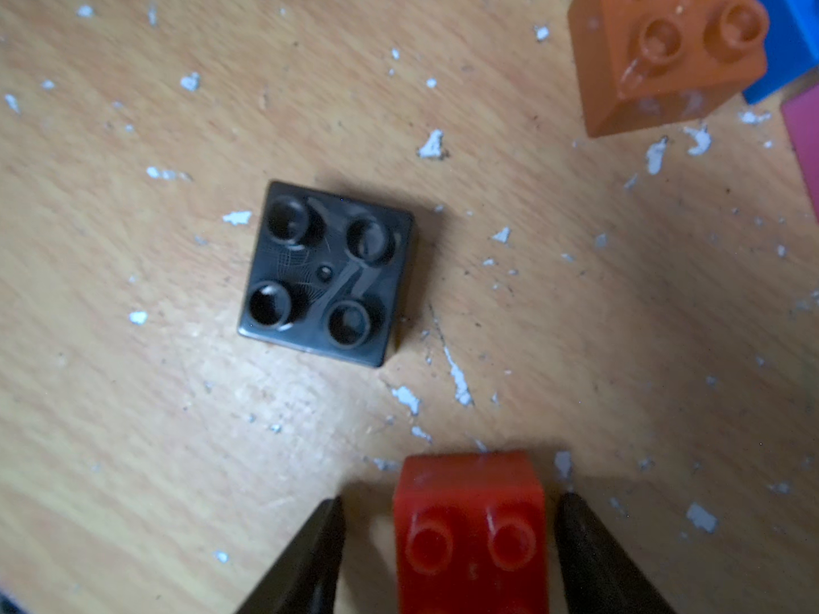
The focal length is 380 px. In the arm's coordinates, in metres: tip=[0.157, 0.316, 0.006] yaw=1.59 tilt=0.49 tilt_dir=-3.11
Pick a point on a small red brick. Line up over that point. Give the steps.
Small red brick: at (469, 553)
Going straight down, the gripper lands at: (439, 517)
Gap right in the picture ~ 0.006 m
Gap up in the picture ~ 0.002 m
Picture right, in the arm's axes = (cos(yaw), sin(yaw)) = (cos(1.59), sin(1.59)) = (-0.019, 1.000)
Picture up, in the arm's axes = (-sin(yaw), cos(yaw)) = (-1.000, -0.019)
Move = gap right * picture right + gap up * picture up = 0.006 * (-0.019, 1.000) + 0.002 * (-1.000, -0.019) = (-0.002, 0.006) m
Goal = tip + move = (0.157, 0.316) + (-0.002, 0.006) = (0.155, 0.322) m
Length of the move = sqrt((-0.002)**2 + 0.006**2) = 0.006 m
Lined up already (within 0.02 m)? 0.006 < 0.02, so yes
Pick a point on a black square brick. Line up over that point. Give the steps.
Black square brick: at (327, 273)
Going straight down, the gripper lands at: (439, 517)
Gap right in the picture ~ -0.023 m
Gap up in the picture ~ 0.055 m
Picture right, in the arm's axes = (cos(yaw), sin(yaw)) = (cos(1.59), sin(1.59)) = (-0.019, 1.000)
Picture up, in the arm's axes = (-sin(yaw), cos(yaw)) = (-1.000, -0.019)
Move = gap right * picture right + gap up * picture up = -0.023 * (-0.019, 1.000) + 0.055 * (-1.000, -0.019) = (-0.055, -0.024) m
Goal = tip + move = (0.157, 0.316) + (-0.055, -0.024) = (0.102, 0.292) m
Length of the move = sqrt((-0.055)**2 + (-0.024)**2) = 0.060 m
Lined up already (within 0.02 m)? 0.060 >= 0.02, so no
